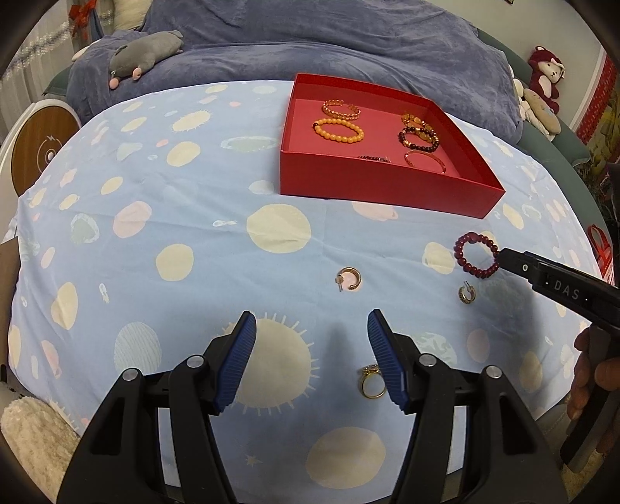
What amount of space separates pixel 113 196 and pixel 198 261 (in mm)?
156

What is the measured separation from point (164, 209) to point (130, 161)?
0.426ft

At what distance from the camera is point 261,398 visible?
0.125m

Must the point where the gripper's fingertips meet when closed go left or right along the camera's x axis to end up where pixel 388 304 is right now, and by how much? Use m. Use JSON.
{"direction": "right", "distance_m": 0.058}

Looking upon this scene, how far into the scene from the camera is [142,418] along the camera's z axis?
0.046 metres

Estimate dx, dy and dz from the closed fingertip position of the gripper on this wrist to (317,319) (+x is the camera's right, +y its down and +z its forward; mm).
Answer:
(5, 11, 27)

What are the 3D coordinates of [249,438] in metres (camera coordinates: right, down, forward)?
(-0.037, 0.114, 0.110)

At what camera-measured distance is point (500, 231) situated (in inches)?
8.97

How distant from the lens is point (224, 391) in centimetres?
6.9

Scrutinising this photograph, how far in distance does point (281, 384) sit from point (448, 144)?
37.2 centimetres

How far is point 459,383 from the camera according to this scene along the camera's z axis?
0.064m

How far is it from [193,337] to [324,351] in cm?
8.9

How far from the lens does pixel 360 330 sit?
0.511ft

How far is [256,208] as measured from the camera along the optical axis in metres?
0.203

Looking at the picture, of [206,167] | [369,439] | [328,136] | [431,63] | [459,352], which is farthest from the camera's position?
[431,63]

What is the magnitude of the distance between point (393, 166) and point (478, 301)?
143 mm

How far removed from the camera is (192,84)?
0.642 meters

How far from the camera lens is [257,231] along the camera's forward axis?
0.624 ft

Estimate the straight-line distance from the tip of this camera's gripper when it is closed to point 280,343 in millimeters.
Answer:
35

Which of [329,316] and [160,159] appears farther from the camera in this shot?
[160,159]

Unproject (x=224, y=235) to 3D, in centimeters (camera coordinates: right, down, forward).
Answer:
(-7.0, -1.4, 18.5)

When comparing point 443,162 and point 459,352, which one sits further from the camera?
point 443,162

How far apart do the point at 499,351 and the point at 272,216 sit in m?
0.239

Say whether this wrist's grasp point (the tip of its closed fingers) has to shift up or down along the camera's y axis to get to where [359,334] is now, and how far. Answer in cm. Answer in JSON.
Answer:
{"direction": "down", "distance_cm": 2.2}

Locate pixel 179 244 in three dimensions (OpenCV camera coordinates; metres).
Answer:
(-0.108, -0.006, 0.176)

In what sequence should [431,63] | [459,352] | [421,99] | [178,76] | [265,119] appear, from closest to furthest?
[459,352] < [265,119] < [421,99] < [178,76] < [431,63]

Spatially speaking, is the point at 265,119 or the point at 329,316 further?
the point at 265,119
